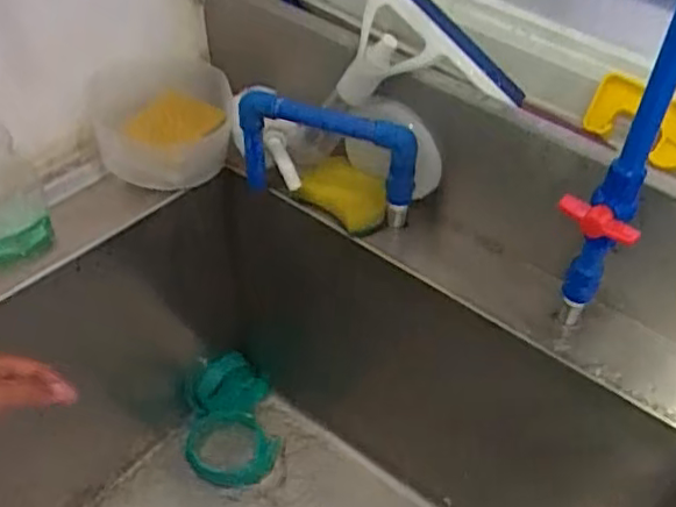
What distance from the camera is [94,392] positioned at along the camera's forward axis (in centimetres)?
96.0

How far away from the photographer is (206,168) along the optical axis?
77.7 centimetres

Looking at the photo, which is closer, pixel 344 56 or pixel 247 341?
pixel 344 56

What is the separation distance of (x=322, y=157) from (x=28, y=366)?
1.145 feet

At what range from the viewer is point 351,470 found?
3.085 feet

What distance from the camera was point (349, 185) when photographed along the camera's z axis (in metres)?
0.73

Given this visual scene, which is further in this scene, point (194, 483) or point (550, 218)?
point (194, 483)

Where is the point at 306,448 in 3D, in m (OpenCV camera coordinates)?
(-0.043, 0.268, 0.965)

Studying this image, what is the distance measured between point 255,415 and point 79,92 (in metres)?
0.50

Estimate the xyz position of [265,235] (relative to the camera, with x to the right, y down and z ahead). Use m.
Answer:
(-0.077, -0.019, 0.777)

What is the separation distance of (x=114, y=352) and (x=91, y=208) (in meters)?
0.30

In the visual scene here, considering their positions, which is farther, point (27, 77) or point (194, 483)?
point (194, 483)

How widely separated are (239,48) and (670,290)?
1.729 ft

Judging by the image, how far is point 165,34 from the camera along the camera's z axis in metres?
0.85

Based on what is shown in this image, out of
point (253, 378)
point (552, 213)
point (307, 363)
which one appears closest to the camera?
point (552, 213)

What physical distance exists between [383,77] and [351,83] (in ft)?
0.13

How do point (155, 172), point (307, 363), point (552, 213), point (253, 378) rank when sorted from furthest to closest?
point (253, 378) → point (307, 363) → point (155, 172) → point (552, 213)

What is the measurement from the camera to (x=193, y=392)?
0.98 meters

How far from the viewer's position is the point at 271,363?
3.087 feet

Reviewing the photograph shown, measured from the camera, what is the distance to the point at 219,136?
0.77 metres

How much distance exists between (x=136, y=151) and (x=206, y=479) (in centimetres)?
44.1

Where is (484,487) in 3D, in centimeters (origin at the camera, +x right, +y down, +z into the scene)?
(18.3, 29.4, 85.8)

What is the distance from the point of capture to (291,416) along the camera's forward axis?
0.99 meters
